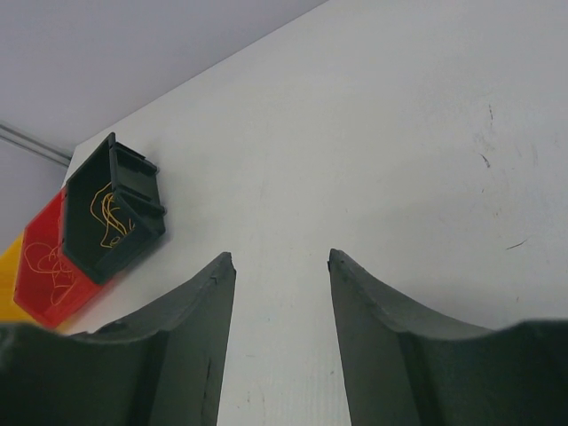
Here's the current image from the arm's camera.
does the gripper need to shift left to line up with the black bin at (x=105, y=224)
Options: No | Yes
Yes
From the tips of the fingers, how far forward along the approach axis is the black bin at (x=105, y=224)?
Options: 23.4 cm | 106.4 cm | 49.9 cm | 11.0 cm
23.4 cm
